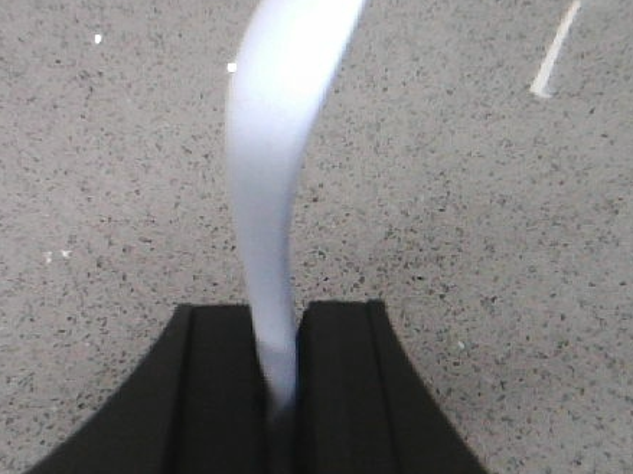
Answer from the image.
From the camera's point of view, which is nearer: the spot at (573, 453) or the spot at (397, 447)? spot at (397, 447)
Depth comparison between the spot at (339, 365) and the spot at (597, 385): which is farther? spot at (597, 385)
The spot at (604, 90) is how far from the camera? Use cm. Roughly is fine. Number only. 38
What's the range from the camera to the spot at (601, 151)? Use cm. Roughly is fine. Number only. 37
